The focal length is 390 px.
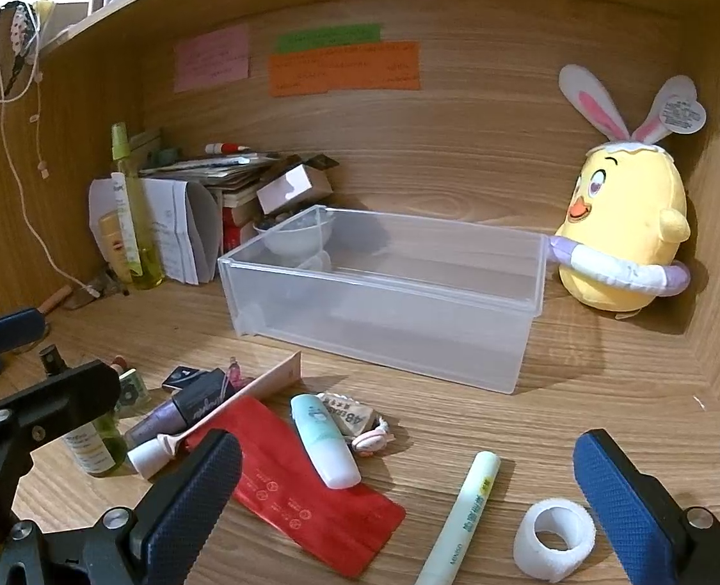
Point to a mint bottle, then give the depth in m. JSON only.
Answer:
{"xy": [327, 443], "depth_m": 0.207}

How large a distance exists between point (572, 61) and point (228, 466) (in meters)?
0.49

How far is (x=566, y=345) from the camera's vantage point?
310 millimetres

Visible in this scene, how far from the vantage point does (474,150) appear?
1.448ft

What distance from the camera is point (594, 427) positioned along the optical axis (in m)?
0.22

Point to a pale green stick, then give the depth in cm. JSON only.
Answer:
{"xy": [461, 532], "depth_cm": 16.0}

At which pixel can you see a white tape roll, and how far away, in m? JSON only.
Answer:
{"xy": [554, 532], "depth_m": 0.160}

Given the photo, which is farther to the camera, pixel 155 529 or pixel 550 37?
pixel 550 37

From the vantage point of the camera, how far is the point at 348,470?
19.5cm

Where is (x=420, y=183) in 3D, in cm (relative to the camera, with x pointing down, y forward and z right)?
(-13.8, 48.2, 7.4)

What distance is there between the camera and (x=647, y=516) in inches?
2.13

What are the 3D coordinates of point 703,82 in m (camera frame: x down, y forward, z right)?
(-0.225, 0.240, 0.332)

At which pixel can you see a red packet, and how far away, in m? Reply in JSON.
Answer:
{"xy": [311, 500], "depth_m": 0.187}

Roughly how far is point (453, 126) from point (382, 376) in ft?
1.03

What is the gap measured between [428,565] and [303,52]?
542mm

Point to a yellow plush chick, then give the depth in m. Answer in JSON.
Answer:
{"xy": [624, 232], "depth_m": 0.283}

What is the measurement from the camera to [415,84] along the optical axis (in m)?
0.43

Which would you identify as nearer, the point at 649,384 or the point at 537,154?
the point at 649,384

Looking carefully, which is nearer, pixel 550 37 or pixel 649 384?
pixel 649 384

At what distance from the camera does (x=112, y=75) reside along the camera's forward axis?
470 mm

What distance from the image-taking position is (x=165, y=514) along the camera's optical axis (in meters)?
0.07

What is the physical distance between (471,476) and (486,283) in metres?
0.24
